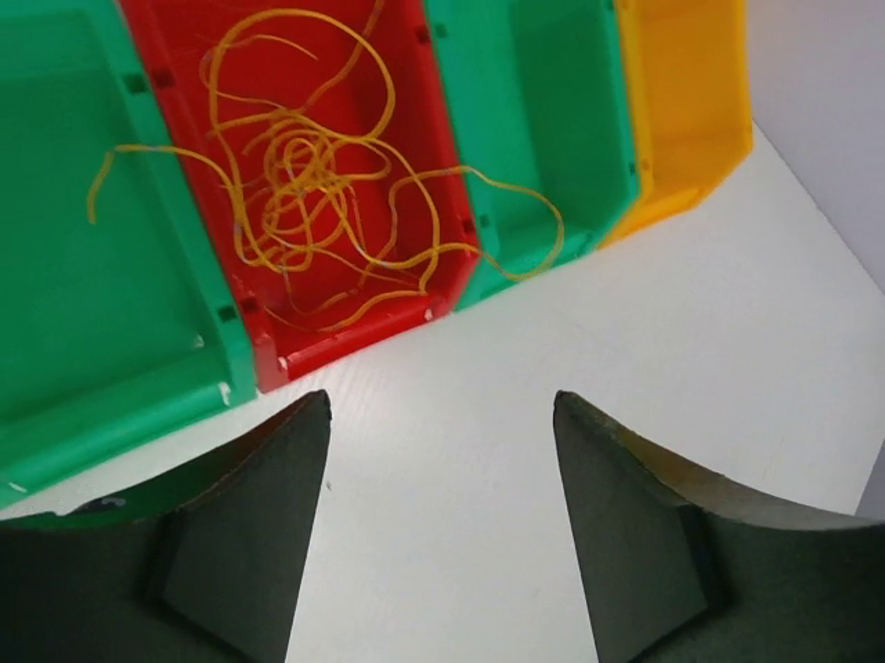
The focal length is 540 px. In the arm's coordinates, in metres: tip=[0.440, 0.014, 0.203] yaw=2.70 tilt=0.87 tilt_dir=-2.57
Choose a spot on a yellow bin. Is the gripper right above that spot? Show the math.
Yellow bin: pixel (683, 47)
Spot straight below the gripper: (280, 327)
Error right in the image ≈ 0.277 m
Error up in the image ≈ 0.176 m
Image right, in the arm's axes = (cos(yaw), sin(yaw)) = (cos(2.70), sin(2.70)) = (-0.904, 0.427)
Image up, in the arm's axes = (-sin(yaw), cos(yaw)) = (-0.427, -0.904)
Move = error right × image right + error up × image up = 0.277 × (-0.904, 0.427) + 0.176 × (-0.427, -0.904) = (-0.326, -0.041) m
Goal = tip + move = (0.440, 0.014) + (-0.326, -0.041) = (0.114, -0.027) m
Distance to move = √((-0.326)² + (-0.041)²) = 0.329 m
Lined up (within 0.02 m)? 0.329 ≥ 0.02, so no
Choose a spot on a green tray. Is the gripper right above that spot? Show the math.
Green tray: pixel (125, 341)
Spot straight below the gripper: (280, 327)
Error right in the image ≈ -0.071 m
Error up in the image ≈ -0.005 m
Image right, in the arm's axes = (cos(yaw), sin(yaw)) = (cos(2.70), sin(2.70)) = (-0.904, 0.427)
Image up, in the arm's axes = (-sin(yaw), cos(yaw)) = (-0.427, -0.904)
Move = error right × image right + error up × image up = -0.071 × (-0.904, 0.427) + (-0.005) × (-0.427, -0.904) = (0.066, -0.026) m
Goal = tip + move = (0.440, 0.014) + (0.066, -0.026) = (0.506, -0.012) m
Distance to move = √(0.066² + (-0.026)²) = 0.071 m
Lined up (within 0.02 m)? 0.071 ≥ 0.02, so no
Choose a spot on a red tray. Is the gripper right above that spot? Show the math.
Red tray: pixel (250, 75)
Spot straight below the gripper: (280, 327)
Error right in the image ≈ -0.003 m
Error up in the image ≈ 0.128 m
Image right, in the arm's axes = (cos(yaw), sin(yaw)) = (cos(2.70), sin(2.70)) = (-0.904, 0.427)
Image up, in the arm's axes = (-sin(yaw), cos(yaw)) = (-0.427, -0.904)
Move = error right × image right + error up × image up = -0.003 × (-0.904, 0.427) + 0.128 × (-0.427, -0.904) = (-0.052, -0.117) m
Goal = tip + move = (0.440, 0.014) + (-0.052, -0.117) = (0.388, -0.103) m
Distance to move = √((-0.052)² + (-0.117)²) = 0.128 m
Lined up (within 0.02 m)? 0.128 ≥ 0.02, so no
